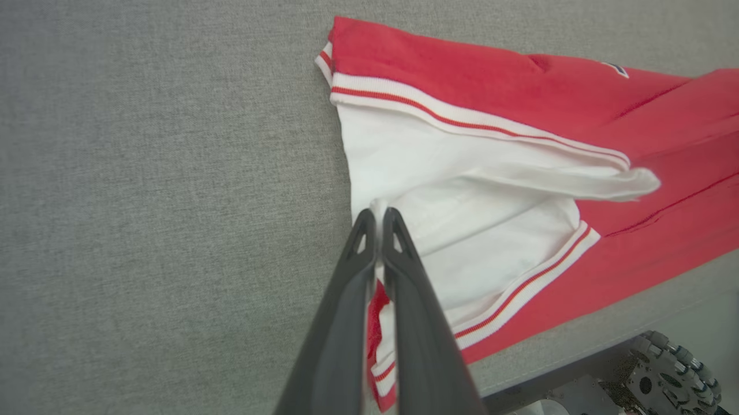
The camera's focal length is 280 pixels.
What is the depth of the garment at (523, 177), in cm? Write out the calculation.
Actual size ~ 19.6 cm
Edges: (501, 347), (540, 55)
Size in pixels = sqrt((540 - 501)**2 + (347 - 55)**2) = 295 px
Depth = focal length * actual size / size in pixels = 280 * 19.6 / 295 = 18.6 cm
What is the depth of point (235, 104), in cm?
15.8
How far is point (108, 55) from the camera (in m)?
0.151
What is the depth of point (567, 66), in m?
0.190
